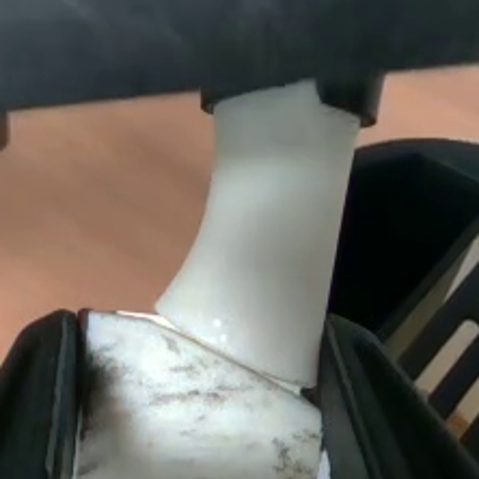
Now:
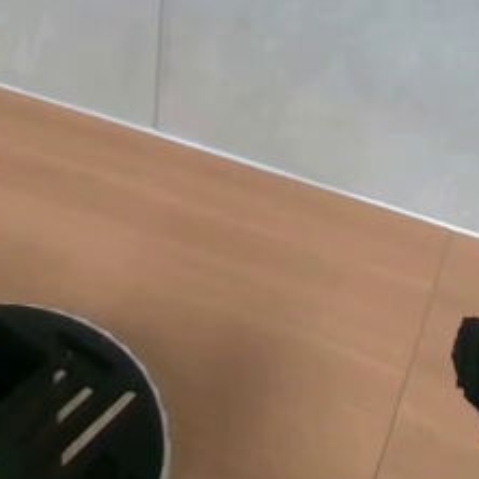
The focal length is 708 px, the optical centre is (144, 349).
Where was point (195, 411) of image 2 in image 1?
out of view
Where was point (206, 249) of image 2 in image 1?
out of view
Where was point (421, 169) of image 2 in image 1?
out of view
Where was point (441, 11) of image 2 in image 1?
out of view
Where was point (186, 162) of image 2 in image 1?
out of view
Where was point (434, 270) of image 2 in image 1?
out of view
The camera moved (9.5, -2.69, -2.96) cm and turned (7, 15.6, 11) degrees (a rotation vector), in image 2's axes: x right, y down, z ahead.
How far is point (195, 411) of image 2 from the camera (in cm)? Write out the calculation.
Same point in image 1: out of view, so can't triangulate
Estimated depth ≈ 53.8 cm
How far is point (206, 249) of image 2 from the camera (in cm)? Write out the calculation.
Same point in image 1: out of view, so can't triangulate
Estimated depth ≈ 65.5 cm
